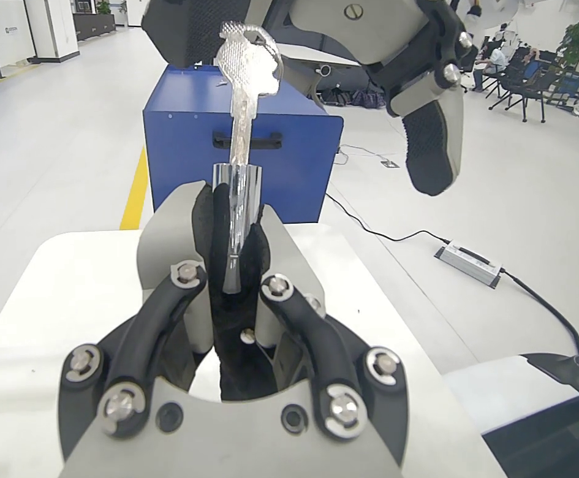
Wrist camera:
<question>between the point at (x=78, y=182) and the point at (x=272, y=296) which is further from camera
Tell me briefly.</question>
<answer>That would be the point at (x=78, y=182).</answer>
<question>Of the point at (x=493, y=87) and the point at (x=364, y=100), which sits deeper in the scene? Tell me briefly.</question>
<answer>My answer is the point at (x=493, y=87).</answer>
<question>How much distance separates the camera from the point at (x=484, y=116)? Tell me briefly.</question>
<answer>Its depth is about 447 centimetres.</answer>
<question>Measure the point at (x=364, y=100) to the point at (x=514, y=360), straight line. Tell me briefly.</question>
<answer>About 417 centimetres apart.</answer>
